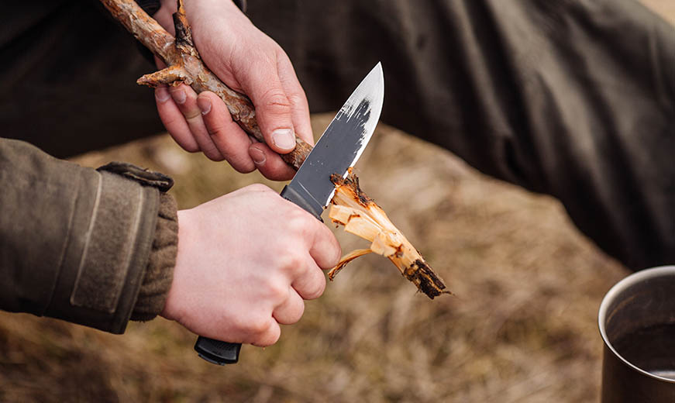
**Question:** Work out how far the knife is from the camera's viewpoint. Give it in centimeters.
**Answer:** 57.2

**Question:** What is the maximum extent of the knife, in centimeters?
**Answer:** 21.5

